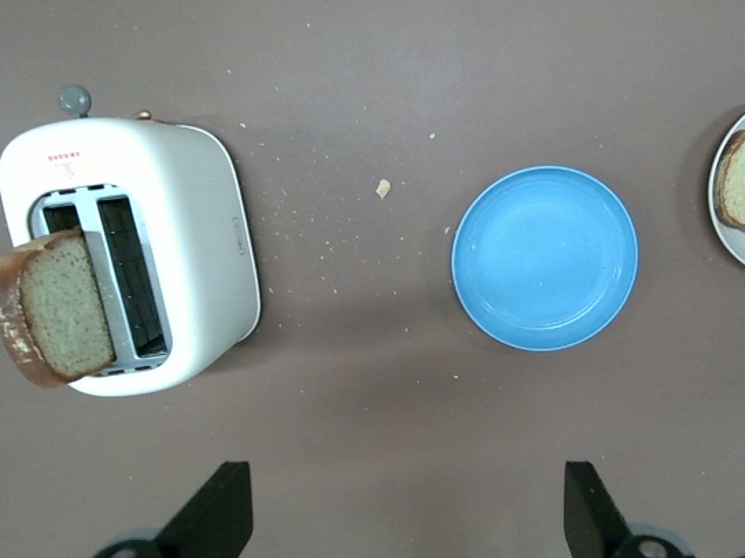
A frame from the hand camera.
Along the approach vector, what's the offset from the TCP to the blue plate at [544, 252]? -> About 16.5 in.
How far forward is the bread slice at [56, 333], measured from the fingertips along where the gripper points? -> About 8.1 in.
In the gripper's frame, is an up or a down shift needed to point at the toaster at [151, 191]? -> Up.
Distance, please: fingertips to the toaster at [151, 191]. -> About 13.5 in.
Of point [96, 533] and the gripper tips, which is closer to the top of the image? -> The gripper tips.
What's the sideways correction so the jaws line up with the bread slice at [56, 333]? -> Left: 10.3 in.
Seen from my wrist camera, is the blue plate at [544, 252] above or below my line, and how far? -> Up: 1.8 in.
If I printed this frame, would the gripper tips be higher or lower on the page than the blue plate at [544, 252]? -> Lower.
